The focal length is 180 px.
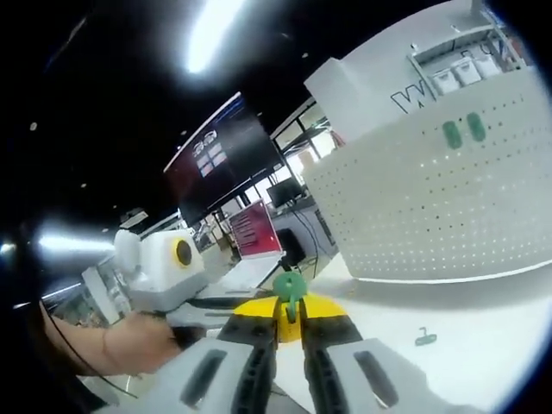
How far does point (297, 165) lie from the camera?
14.927 feet

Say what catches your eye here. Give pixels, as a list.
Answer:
- table [483,336]
- green mounting plate [290,286]

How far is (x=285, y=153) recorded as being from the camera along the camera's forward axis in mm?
4626

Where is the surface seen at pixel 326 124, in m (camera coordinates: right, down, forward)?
(0.828, -1.834, 3.476)

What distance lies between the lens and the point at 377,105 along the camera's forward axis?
206.5 cm

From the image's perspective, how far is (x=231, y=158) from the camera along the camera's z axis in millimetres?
661

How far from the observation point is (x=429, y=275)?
0.312 metres

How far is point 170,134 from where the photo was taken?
87.40 inches

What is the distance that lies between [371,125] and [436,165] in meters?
2.550

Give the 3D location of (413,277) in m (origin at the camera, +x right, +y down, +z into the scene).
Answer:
(0.310, 0.161, 0.349)

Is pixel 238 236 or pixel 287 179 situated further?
pixel 287 179

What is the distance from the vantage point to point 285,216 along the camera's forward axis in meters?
2.821

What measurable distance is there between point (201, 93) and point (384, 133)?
2431mm

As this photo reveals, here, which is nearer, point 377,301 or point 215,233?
point 377,301

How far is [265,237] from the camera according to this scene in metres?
0.776

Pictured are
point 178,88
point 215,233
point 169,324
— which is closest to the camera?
point 169,324

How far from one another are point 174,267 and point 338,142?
9.271 ft

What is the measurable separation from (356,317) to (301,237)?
2.424 meters
